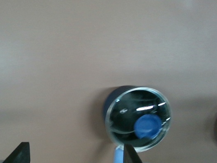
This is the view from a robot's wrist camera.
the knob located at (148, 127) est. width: 6.4 cm
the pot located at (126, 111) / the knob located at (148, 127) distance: 8.6 cm
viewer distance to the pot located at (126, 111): 43.9 cm
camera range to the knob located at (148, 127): 36.4 cm
